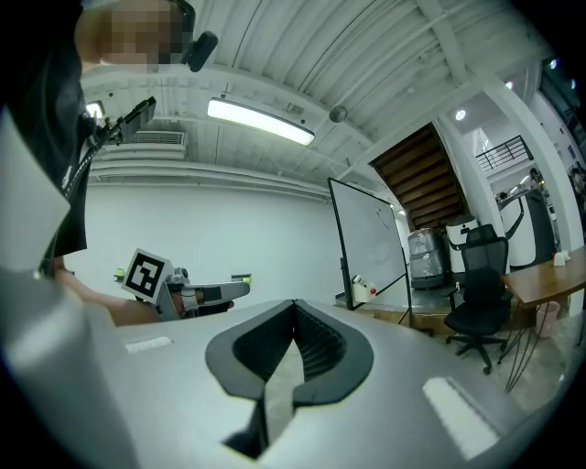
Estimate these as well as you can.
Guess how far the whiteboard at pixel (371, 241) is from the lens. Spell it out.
one hundred four centimetres

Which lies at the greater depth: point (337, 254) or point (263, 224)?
point (337, 254)

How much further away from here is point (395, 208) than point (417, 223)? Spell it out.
one hundred fifty-four centimetres

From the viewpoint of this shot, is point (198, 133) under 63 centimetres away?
no

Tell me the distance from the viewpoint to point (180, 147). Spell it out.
one hundred thirty-two centimetres

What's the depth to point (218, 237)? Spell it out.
two hundred centimetres

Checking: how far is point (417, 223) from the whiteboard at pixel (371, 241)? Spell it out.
two hundred eighty-three centimetres

